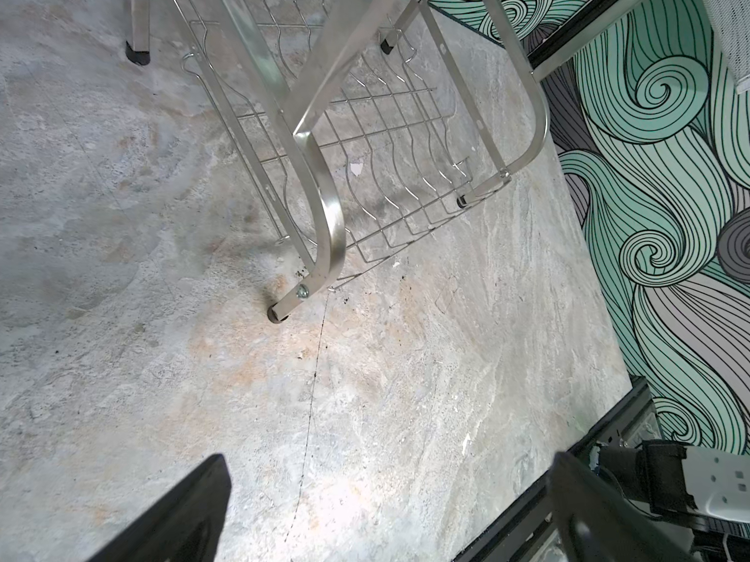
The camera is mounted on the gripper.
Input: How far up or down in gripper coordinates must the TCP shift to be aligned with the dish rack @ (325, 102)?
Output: Up: 87 mm.
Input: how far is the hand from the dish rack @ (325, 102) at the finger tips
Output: 137 mm.
